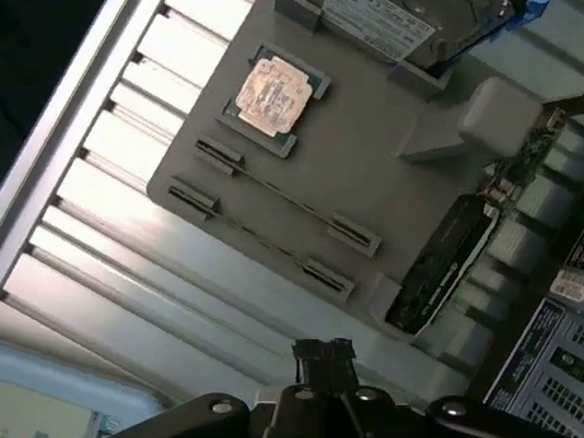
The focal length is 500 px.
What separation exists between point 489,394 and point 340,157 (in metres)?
0.201

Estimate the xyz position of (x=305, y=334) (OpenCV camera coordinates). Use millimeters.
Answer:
(10, 85, 372)

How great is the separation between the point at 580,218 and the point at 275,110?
0.760ft

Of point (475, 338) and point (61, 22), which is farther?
point (61, 22)

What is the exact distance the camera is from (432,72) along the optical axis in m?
0.323

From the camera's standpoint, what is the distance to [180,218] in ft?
1.186

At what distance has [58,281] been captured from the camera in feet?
1.188

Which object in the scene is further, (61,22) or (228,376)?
(61,22)

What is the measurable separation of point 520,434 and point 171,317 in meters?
0.306

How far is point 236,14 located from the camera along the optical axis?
13.86 inches

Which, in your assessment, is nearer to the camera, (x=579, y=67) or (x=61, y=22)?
(x=579, y=67)

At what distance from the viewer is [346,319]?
372 mm

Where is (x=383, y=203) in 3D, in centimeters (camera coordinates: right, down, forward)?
(6.5, -1.2, 35.9)

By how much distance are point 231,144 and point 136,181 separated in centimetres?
7.6

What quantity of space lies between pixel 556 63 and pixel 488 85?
0.188 meters

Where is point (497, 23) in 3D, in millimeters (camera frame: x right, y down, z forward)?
(96, -91, 229)

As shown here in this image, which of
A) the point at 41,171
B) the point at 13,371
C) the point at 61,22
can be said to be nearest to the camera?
the point at 13,371

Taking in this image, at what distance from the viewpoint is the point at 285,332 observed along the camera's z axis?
372 mm

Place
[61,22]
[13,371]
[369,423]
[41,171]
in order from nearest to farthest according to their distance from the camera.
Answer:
[369,423] < [13,371] < [41,171] < [61,22]

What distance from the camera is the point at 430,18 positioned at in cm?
24.9

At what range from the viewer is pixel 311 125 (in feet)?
1.159

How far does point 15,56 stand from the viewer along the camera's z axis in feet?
3.611

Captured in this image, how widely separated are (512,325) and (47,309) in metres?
0.339
